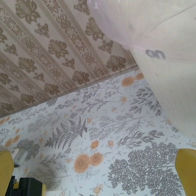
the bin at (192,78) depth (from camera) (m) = 0.167
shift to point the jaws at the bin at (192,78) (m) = 0.102 right and 0.016 up
